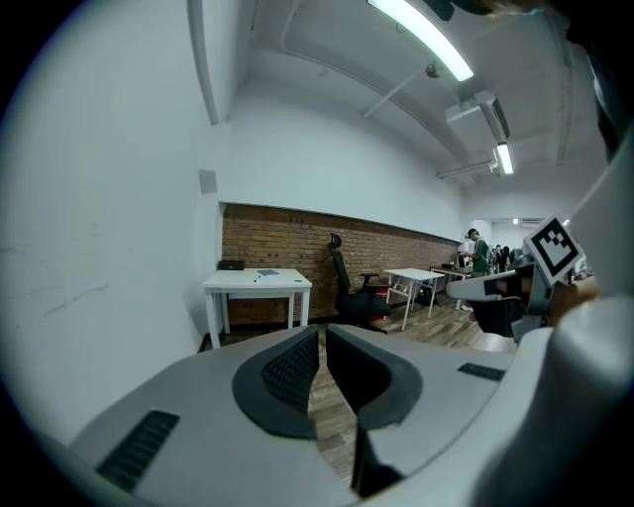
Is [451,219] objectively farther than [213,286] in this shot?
Yes

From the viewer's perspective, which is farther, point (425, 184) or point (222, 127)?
point (425, 184)

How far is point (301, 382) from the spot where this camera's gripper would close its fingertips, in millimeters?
49

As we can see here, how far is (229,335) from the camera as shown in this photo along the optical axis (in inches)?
54.46

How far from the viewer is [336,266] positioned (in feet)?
4.851

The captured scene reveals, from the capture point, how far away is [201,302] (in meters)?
1.203

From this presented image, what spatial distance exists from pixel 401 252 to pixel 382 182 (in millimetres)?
1205

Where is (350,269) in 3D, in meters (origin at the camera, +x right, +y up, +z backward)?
(0.418, -0.245, -2.008)

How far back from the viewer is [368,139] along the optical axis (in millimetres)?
1836

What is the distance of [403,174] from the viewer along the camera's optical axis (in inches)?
84.91

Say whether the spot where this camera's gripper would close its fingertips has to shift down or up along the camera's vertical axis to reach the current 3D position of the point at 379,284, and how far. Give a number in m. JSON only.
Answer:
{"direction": "down", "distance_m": 0.257}

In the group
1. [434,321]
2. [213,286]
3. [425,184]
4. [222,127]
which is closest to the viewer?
[213,286]

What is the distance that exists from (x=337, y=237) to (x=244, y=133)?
154.9 centimetres

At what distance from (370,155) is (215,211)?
6.821ft

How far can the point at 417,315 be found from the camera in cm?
213.2

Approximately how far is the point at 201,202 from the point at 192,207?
16.9 centimetres

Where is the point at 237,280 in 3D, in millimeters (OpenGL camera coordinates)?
(-621, -218, -1041)

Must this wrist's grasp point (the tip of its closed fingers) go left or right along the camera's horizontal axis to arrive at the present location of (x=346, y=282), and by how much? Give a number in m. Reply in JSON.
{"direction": "right", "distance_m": 0.270}

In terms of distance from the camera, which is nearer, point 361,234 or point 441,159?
point 361,234

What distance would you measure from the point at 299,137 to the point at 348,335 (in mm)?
1968

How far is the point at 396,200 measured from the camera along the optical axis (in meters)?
2.106

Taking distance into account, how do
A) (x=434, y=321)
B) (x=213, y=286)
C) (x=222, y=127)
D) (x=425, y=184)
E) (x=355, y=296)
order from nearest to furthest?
(x=213, y=286) → (x=222, y=127) → (x=355, y=296) → (x=434, y=321) → (x=425, y=184)

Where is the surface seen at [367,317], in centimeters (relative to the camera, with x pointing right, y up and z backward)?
(47.9, -66.2, -140.6)

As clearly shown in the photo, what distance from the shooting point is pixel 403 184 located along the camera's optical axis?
7.087ft

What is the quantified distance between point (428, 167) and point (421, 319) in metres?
2.935

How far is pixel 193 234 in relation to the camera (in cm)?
106.0

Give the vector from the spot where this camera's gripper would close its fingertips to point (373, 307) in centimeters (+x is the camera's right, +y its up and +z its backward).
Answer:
(53.4, -50.1, -128.6)
